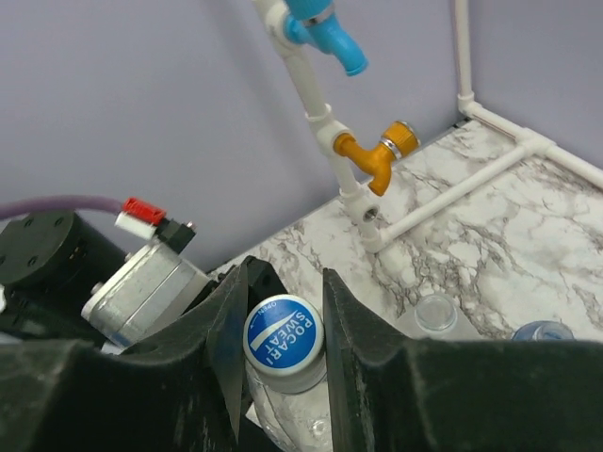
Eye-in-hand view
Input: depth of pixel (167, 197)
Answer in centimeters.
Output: 68.8 centimeters
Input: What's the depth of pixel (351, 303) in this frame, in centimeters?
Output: 10.2 centimeters
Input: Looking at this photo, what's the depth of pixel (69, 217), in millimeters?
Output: 215 millimeters
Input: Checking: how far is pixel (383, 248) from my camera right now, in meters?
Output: 0.695 meters
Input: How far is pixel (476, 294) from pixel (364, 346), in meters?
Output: 0.581 meters
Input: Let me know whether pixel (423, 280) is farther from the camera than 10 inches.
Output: yes
